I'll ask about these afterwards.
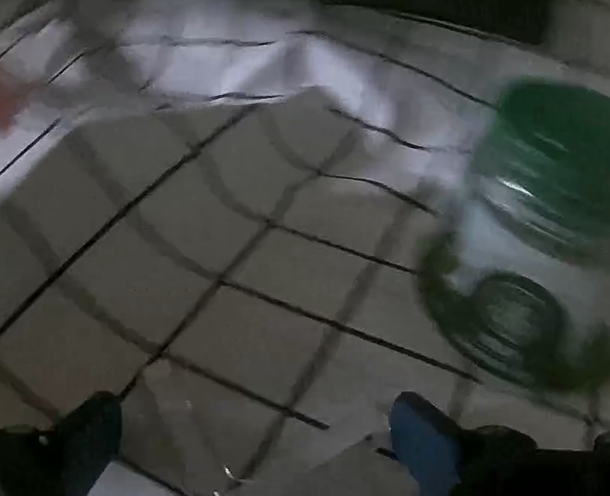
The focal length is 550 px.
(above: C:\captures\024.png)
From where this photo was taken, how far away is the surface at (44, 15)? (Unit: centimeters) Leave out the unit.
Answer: 34.4
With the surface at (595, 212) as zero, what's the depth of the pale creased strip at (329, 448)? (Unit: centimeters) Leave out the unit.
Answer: 2.4
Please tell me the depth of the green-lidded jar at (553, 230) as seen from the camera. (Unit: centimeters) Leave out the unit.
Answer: 14.1
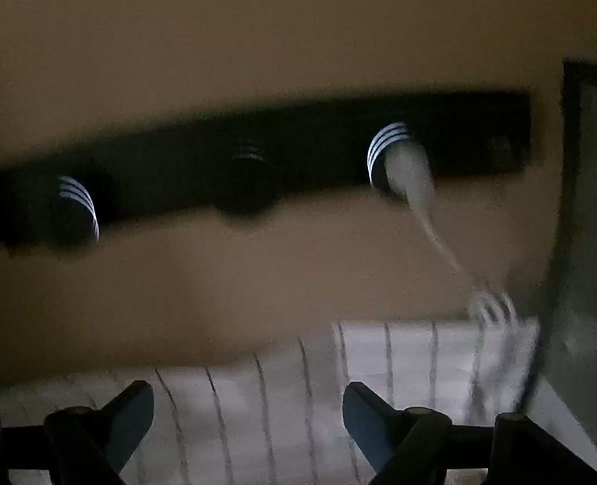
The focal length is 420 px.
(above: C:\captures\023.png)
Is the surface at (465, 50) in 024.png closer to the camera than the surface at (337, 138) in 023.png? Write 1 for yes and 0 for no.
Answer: 1
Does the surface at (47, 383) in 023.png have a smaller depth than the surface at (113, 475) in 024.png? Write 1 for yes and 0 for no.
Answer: 0
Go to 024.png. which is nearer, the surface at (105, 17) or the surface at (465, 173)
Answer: surface at (465, 173)
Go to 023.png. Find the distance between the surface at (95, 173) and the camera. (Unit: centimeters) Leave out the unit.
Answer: 31.2
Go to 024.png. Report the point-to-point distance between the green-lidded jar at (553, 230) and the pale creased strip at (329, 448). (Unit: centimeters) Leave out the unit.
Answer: 9.0
